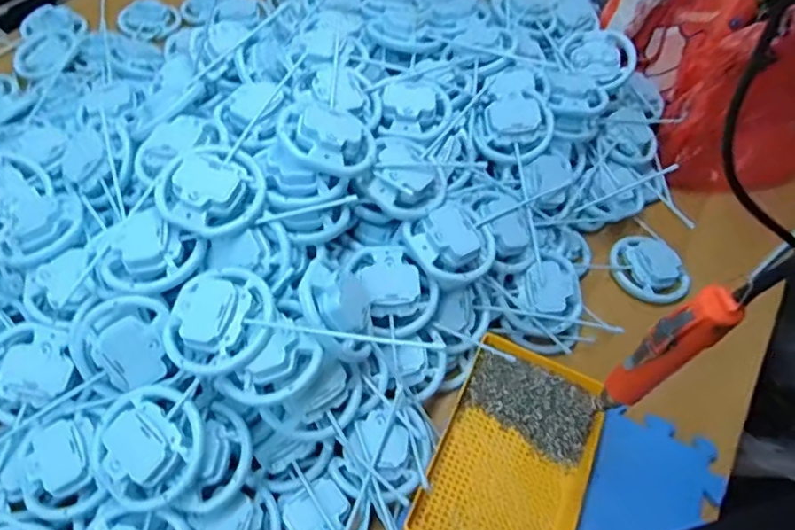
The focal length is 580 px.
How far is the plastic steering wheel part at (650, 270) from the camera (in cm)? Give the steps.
Edges: (610, 271), (688, 272)
True span ≈ 10.3 cm
Span in pixels = √((688 − 610)² + (272 − 271)²) = 78 px
Distance from the camera = focal length × true span ÷ span in pixels = 580 × 10.3 ÷ 78 = 76.6 cm
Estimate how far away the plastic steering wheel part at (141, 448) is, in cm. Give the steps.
Edges: (148, 386), (148, 511)
True span ≈ 10.8 cm
Span in pixels = 511 − 386 = 125 px
Distance from the camera = focal length × true span ÷ span in pixels = 580 × 10.8 ÷ 125 = 50.1 cm
